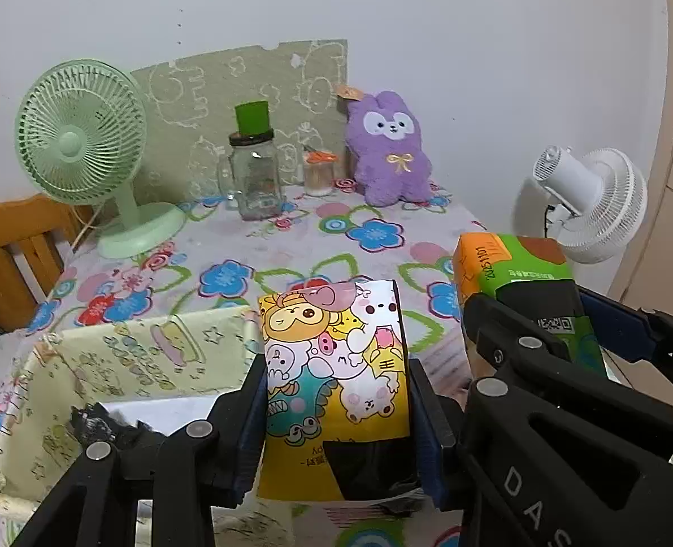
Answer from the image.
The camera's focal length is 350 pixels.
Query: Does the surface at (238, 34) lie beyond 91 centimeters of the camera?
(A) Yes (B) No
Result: B
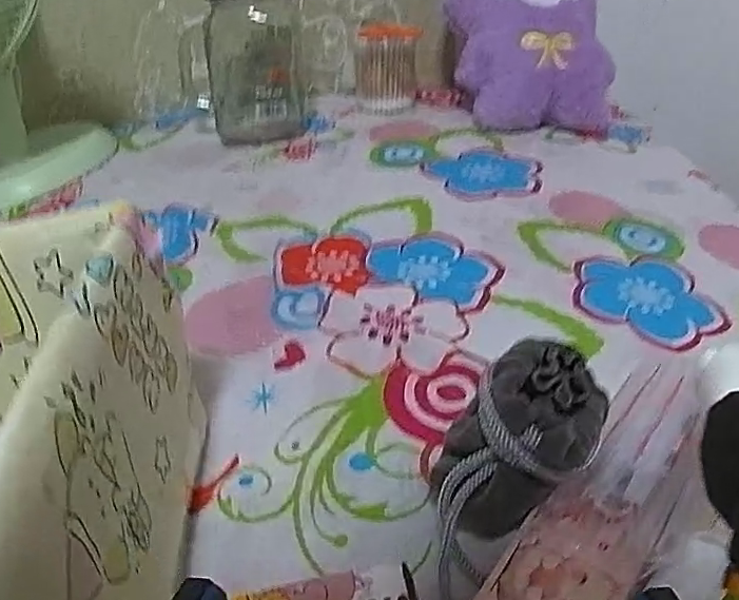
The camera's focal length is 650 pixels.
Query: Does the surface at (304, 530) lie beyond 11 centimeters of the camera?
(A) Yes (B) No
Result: A
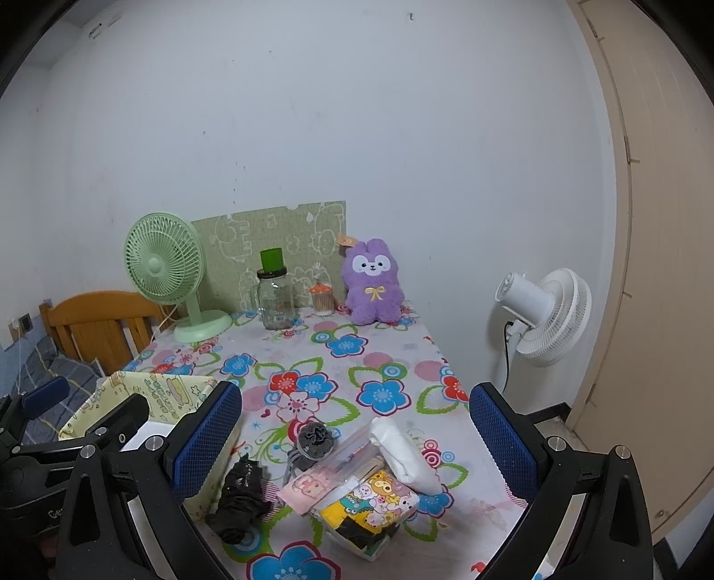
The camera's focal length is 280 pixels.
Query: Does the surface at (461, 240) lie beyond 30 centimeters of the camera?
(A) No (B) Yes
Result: B
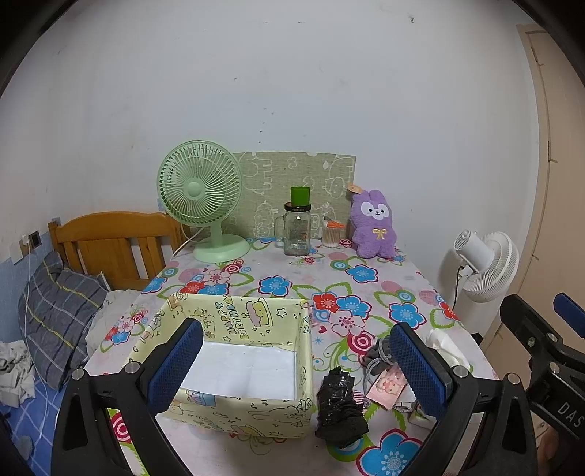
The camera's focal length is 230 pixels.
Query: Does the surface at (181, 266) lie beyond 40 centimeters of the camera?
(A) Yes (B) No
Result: A
